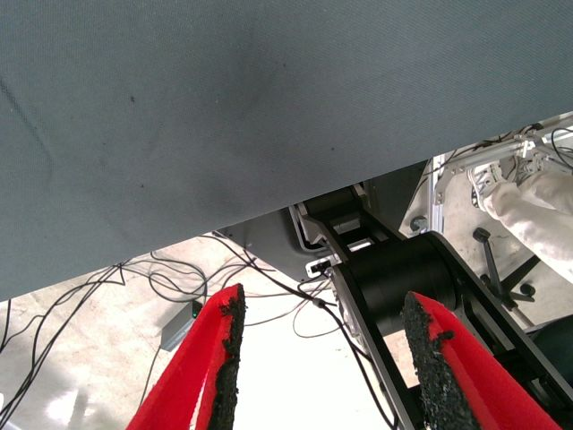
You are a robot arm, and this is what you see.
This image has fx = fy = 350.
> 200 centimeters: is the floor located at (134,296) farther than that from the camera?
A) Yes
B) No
B
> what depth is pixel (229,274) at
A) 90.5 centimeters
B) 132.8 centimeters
B
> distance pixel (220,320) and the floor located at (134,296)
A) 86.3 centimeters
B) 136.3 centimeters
B
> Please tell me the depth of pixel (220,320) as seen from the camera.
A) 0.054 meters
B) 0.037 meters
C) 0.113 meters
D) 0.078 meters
D
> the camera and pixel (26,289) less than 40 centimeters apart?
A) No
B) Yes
B
